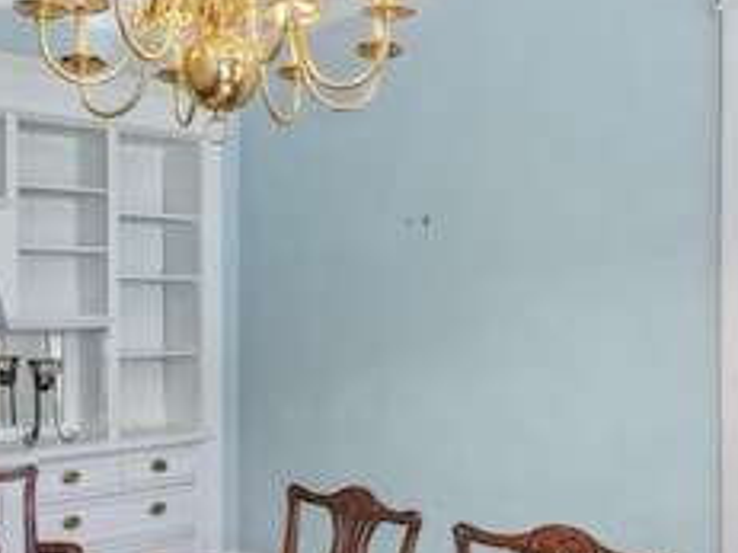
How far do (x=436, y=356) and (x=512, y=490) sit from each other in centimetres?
57

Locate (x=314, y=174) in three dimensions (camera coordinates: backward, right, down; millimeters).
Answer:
(-4178, -245, -429)

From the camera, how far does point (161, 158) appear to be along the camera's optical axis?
179 inches

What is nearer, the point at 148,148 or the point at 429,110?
the point at 429,110

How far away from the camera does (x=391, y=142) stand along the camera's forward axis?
383cm

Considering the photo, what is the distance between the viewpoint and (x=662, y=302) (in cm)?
301

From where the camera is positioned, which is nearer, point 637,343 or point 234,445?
point 637,343

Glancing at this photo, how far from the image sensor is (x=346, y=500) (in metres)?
2.39

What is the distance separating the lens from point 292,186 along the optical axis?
4.29 meters

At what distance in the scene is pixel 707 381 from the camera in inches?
114

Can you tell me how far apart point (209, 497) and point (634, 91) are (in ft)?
8.04

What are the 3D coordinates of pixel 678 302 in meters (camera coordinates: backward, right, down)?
(-2.98, 0.89, 0.08)

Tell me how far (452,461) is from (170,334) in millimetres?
1628

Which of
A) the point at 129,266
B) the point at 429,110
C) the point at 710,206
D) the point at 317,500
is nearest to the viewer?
the point at 317,500

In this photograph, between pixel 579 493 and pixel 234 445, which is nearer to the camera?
pixel 579 493

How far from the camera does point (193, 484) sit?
4.22 metres

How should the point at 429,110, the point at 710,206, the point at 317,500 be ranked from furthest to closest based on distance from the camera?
the point at 429,110 > the point at 710,206 > the point at 317,500

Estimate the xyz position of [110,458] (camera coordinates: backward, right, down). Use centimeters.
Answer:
(-392, -108, 76)

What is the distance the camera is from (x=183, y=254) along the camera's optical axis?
14.6ft

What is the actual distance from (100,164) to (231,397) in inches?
48.5

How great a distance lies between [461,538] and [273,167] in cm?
261

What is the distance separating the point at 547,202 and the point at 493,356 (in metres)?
0.56

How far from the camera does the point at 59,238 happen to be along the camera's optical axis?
13.8 ft
